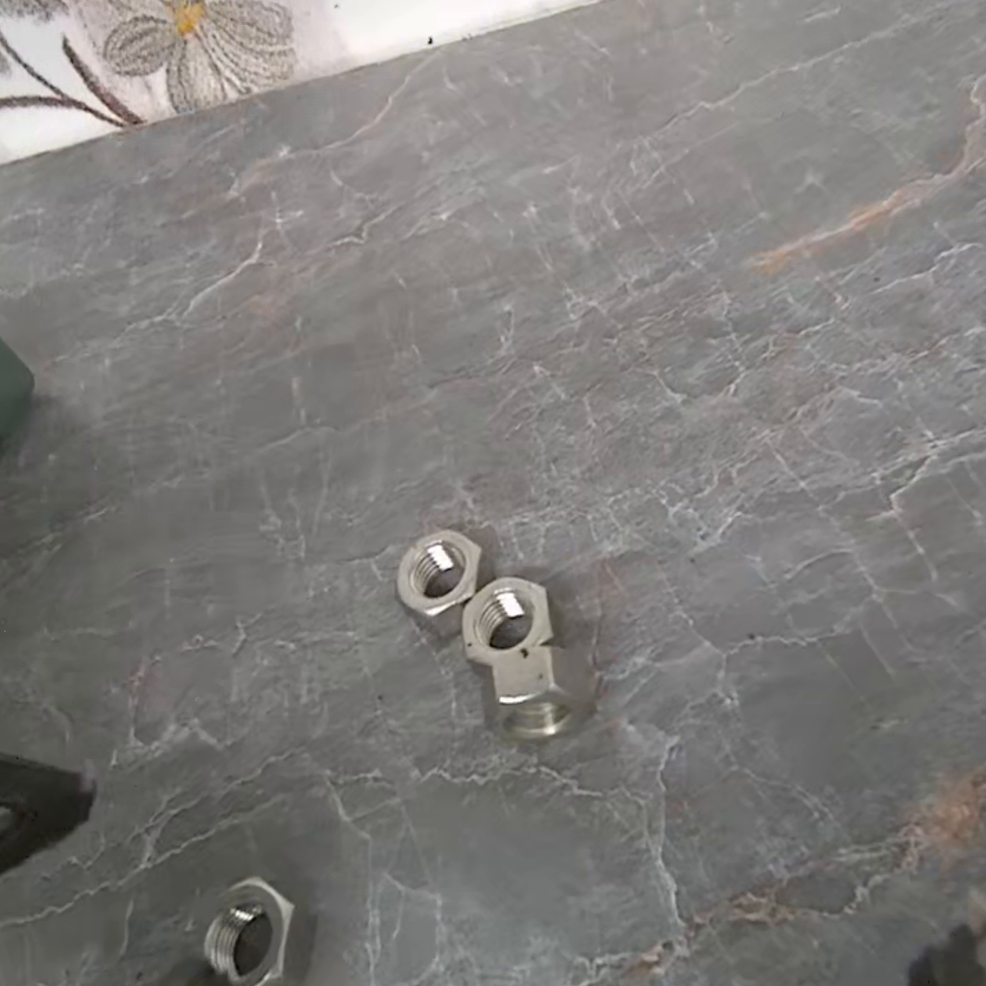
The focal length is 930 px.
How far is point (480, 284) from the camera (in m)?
0.347
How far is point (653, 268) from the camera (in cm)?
32.4
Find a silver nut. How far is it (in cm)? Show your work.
Position in the image: (252, 945)
Endpoints: (222, 897), (289, 983)
Apparent size = √((289 - 222)² + (983 - 897)²) = 109 px
True size ≈ 2.7 cm
Depth = focal length · true size / apparent size = 930 · 2.7 / 109 = 23.0 cm
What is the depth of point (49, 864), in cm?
25.7
